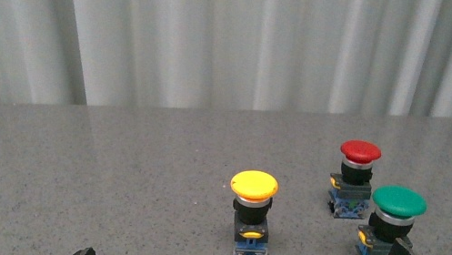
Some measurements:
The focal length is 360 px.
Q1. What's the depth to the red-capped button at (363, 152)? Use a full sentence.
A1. The camera is separated from the red-capped button at (363, 152) by 348 mm.

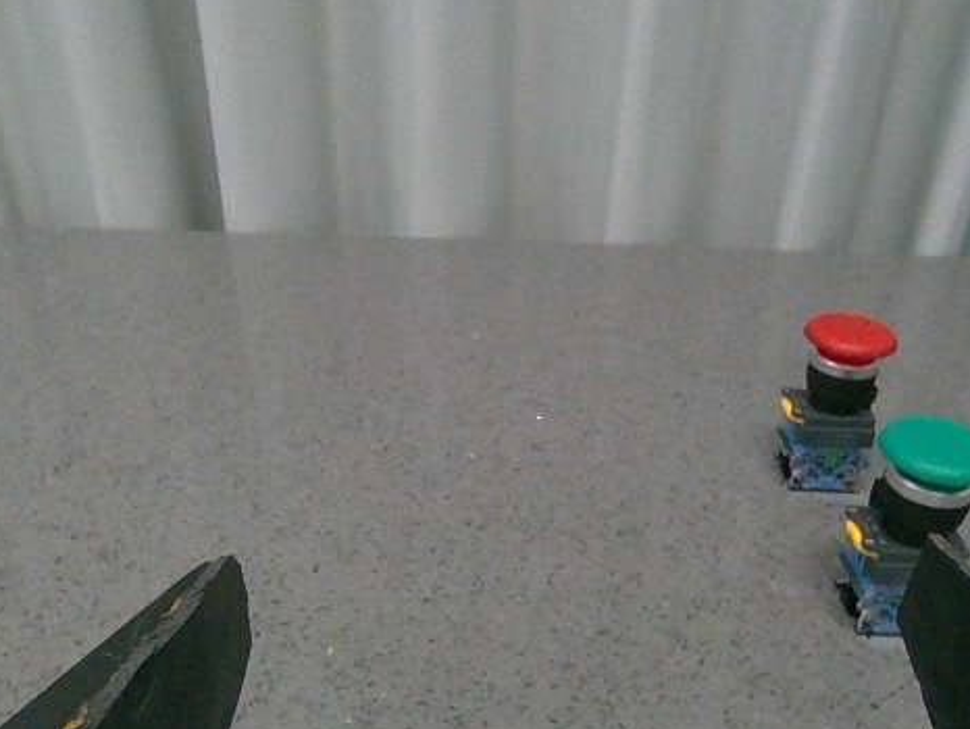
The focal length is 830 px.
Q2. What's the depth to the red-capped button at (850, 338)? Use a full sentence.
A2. The camera is separated from the red-capped button at (850, 338) by 349 mm.

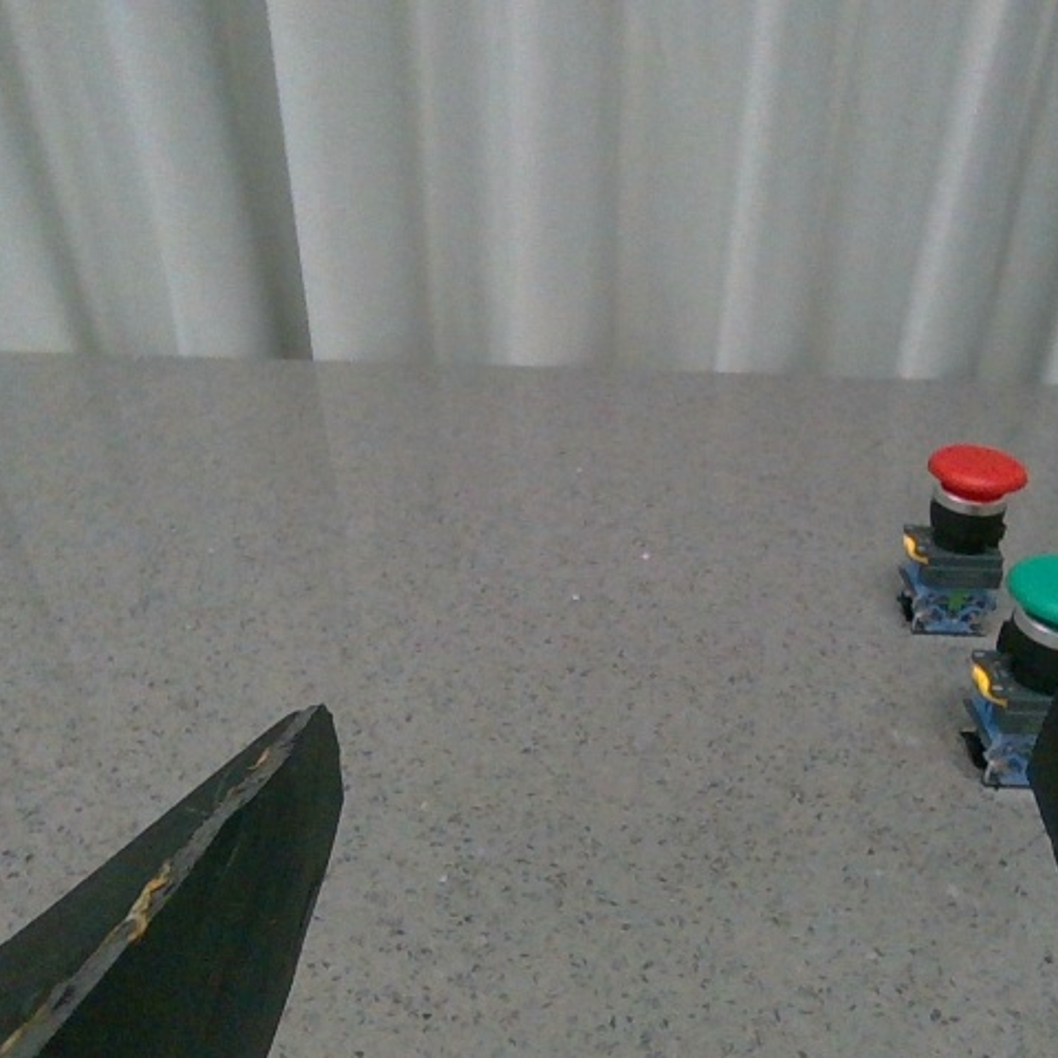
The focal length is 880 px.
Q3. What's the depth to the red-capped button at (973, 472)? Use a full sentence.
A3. The camera is separated from the red-capped button at (973, 472) by 348 mm.

